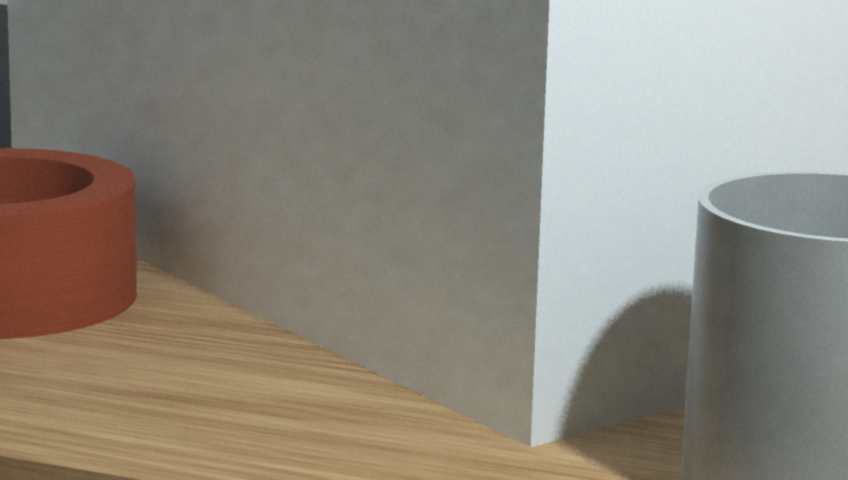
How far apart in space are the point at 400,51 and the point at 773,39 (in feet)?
0.417

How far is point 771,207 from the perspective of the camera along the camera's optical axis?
65.0 centimetres

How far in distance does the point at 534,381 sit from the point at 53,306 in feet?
0.669

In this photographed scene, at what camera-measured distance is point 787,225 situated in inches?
25.73

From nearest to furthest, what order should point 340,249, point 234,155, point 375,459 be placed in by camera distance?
point 375,459 → point 340,249 → point 234,155

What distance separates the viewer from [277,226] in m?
0.777

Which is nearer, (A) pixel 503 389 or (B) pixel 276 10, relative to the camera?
(A) pixel 503 389

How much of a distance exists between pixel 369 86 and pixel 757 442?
20.1 centimetres

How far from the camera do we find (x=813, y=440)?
58.9 centimetres

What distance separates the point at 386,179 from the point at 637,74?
10.4 centimetres

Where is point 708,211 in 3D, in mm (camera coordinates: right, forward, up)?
(84, 602, 8)

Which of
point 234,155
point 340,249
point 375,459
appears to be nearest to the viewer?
point 375,459

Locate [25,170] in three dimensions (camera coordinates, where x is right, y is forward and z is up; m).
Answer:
(-0.164, 0.839, 0.029)

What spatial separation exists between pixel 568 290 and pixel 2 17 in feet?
17.677

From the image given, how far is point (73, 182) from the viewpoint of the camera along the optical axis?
83.0cm

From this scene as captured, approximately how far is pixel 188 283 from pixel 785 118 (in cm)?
26.4

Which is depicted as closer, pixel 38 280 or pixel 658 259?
pixel 658 259

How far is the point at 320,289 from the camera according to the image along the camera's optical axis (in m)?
0.759

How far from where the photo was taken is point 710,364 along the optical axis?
1.993 ft

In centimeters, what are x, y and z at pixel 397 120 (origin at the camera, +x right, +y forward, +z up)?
(-0.9, 70.5, 4.1)

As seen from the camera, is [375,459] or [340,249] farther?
[340,249]

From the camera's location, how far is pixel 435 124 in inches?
27.06

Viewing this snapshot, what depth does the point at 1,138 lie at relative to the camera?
4.391m
